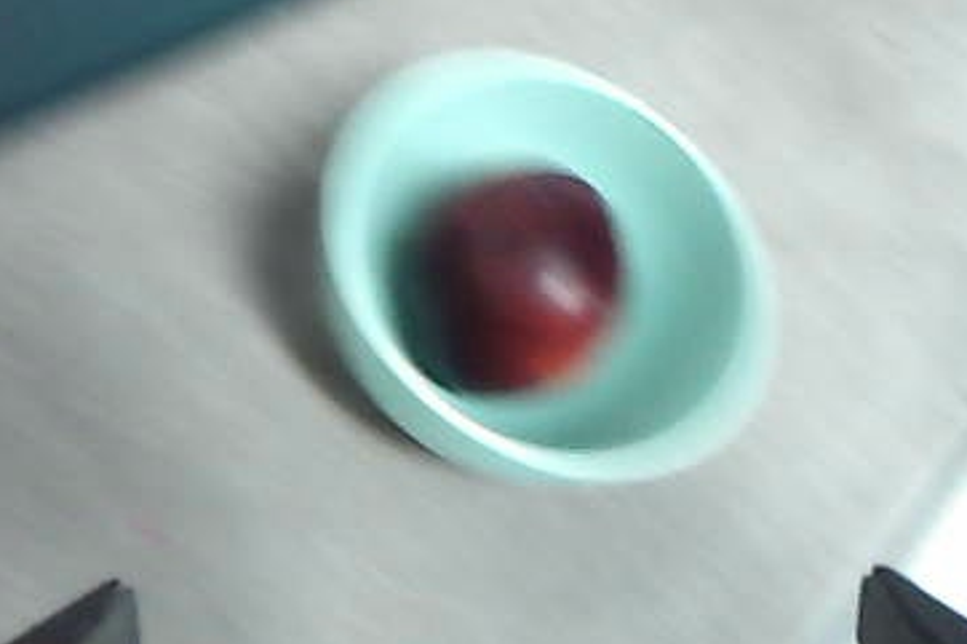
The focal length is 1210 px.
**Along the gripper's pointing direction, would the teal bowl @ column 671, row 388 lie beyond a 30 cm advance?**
no

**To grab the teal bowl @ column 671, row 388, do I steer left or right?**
right

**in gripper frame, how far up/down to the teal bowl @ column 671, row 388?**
down by 6.3 cm

